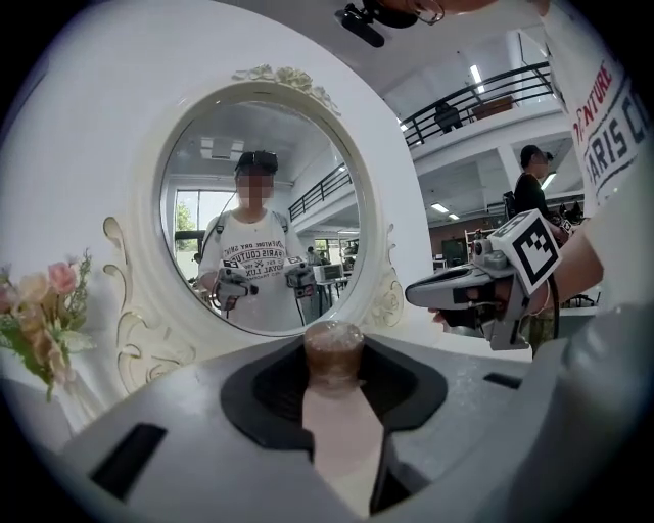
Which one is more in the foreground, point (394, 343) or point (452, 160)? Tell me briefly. Point (394, 343), it seems.
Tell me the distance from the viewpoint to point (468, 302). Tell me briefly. 13.9 centimetres, roughly.
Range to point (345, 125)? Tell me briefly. Approximately 36.9 centimetres.
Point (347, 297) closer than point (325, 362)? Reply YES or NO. NO
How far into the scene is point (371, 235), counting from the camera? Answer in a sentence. Its depth is about 41.0 centimetres.
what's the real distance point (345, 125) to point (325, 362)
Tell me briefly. Around 54.6 centimetres, point to point.
